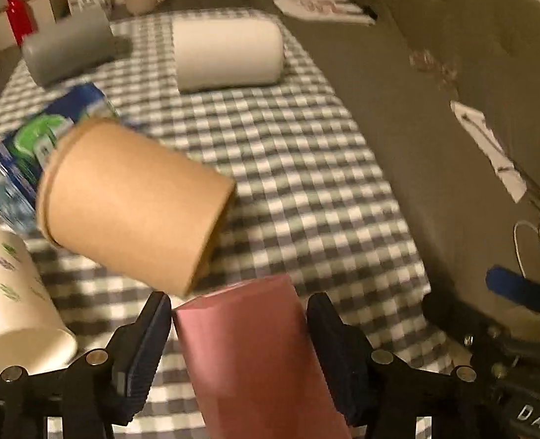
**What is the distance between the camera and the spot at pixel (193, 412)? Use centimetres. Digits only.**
14.6

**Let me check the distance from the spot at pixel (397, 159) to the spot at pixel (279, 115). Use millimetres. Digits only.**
391

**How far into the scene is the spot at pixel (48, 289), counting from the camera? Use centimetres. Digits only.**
16.3

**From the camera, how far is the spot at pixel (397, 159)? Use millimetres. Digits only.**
568

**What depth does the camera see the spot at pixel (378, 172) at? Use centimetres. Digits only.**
25.4

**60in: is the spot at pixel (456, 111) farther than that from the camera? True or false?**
false

